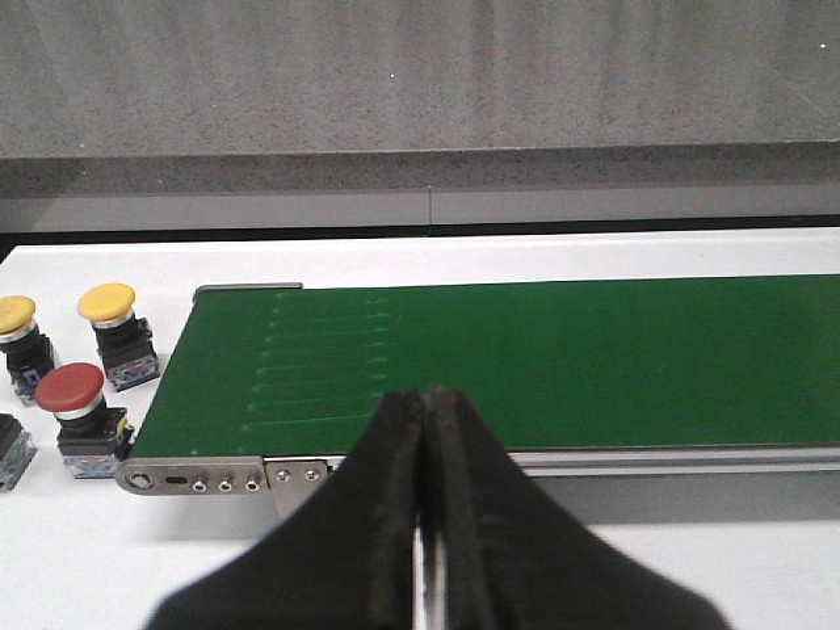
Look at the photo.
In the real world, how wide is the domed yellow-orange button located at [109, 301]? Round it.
Approx. 4 cm
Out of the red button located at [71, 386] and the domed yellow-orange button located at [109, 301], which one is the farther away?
The domed yellow-orange button
